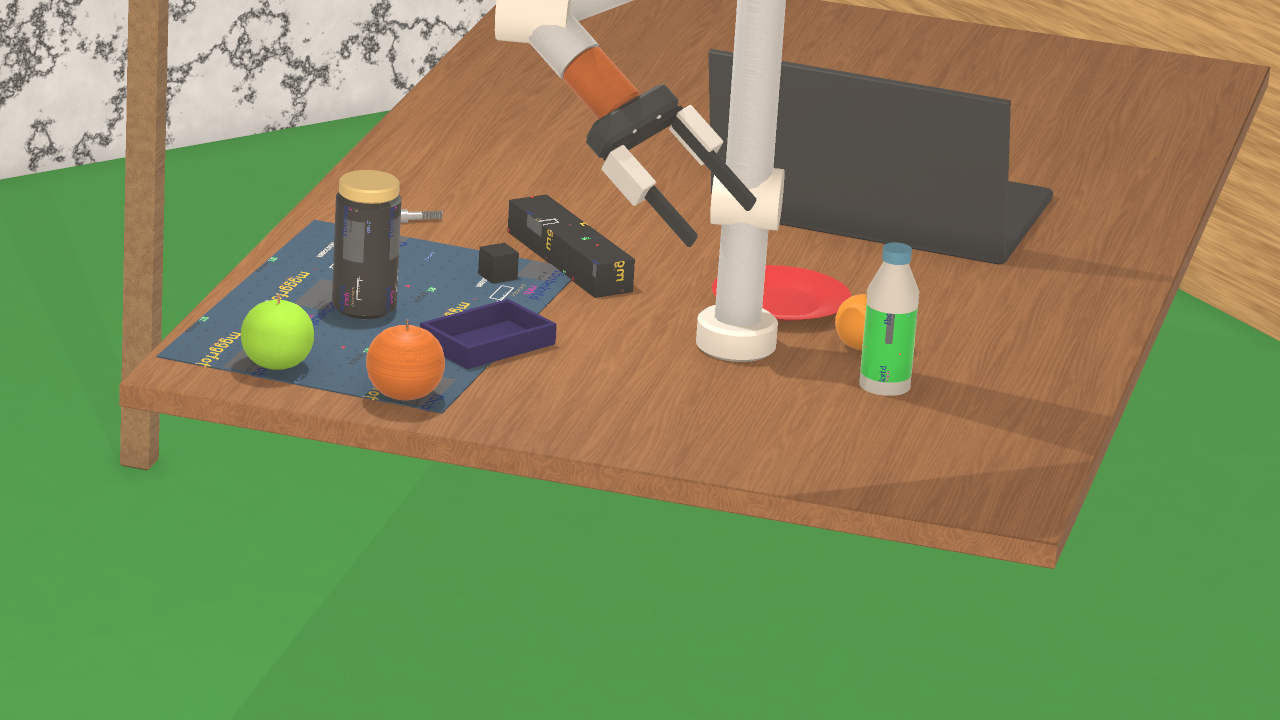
The camera depth at the cube @ [498, 263] is 4.8m.
The bolt @ [419, 215] and the box @ [571, 246] are 0.2m apart.
From the viewpoint of this photo, the box @ [571, 246] is 4.9m away.
In the comparison between the spot at pixel [50, 62] and the spot at pixel [556, 247], the closer to the camera is the spot at pixel [556, 247].
